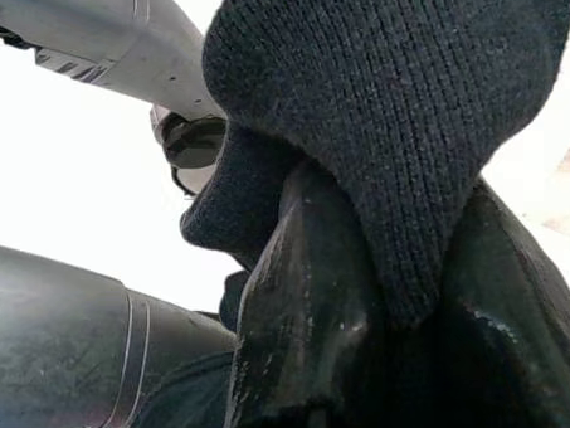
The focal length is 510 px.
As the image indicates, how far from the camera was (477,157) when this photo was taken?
6.0cm

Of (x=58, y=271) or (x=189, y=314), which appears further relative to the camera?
(x=189, y=314)

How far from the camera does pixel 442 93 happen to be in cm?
5.8

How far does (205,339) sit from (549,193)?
664mm

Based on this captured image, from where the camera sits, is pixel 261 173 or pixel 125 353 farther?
pixel 125 353

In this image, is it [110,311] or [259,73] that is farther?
[110,311]

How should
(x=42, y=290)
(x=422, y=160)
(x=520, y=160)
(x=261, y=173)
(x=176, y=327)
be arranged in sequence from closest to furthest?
(x=422, y=160), (x=261, y=173), (x=42, y=290), (x=176, y=327), (x=520, y=160)

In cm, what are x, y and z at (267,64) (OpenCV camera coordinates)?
(-0.2, -2.1, 6.9)

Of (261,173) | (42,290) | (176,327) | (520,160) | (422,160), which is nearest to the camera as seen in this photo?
(422,160)

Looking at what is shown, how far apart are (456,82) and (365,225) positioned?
0.020 m

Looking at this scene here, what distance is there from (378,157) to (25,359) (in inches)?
9.43

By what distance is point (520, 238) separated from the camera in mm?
58

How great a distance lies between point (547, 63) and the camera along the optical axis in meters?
0.066

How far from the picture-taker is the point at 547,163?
811 mm

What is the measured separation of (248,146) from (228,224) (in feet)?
0.113

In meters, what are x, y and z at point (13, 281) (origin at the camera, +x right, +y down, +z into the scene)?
(-0.128, 0.032, 0.253)

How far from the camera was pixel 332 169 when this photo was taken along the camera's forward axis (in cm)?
6.5

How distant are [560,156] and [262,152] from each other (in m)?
0.860

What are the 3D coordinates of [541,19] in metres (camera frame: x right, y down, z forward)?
(0.035, -0.027, 0.066)

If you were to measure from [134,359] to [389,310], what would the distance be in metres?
0.266

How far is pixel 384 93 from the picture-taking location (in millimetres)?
59

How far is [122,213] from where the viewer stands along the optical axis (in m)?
0.899

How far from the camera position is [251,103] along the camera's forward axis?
7.5 centimetres
